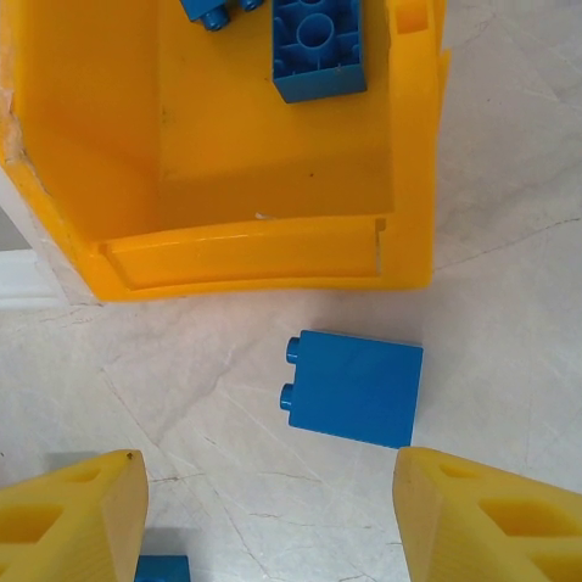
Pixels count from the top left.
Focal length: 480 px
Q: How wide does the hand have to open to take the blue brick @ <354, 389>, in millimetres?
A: 38 millimeters
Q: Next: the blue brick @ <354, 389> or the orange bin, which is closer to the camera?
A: the blue brick
